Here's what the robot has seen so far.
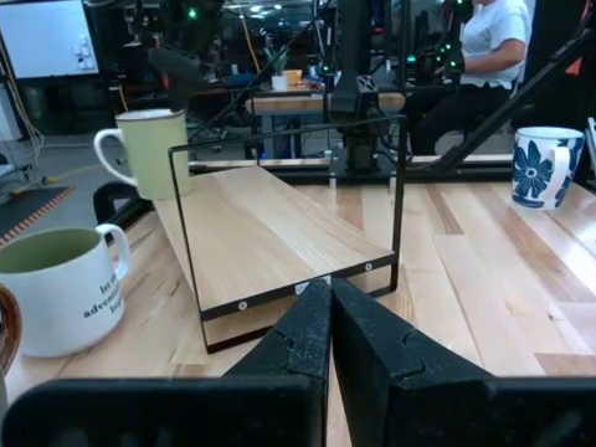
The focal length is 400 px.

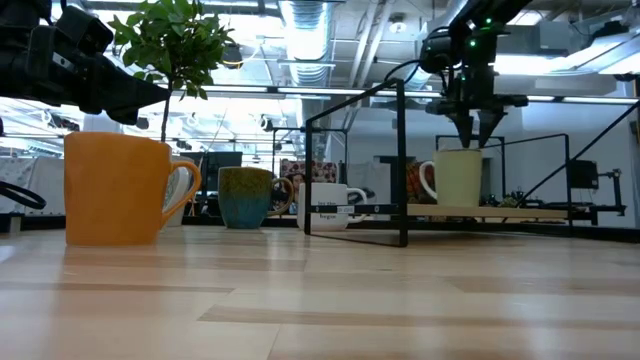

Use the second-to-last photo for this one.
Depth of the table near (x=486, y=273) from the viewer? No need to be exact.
440 mm.

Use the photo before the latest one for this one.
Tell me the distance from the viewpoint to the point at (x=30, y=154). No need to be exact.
4842 mm.

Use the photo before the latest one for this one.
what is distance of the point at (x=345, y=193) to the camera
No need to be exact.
709 mm.

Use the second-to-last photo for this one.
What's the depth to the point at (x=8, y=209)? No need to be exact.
3446 mm.

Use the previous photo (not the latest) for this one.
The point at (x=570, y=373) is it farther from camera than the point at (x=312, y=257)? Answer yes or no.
No.

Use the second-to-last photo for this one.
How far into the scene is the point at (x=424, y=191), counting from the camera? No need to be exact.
691 mm.

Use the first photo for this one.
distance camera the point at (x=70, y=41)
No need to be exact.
3786 mm.

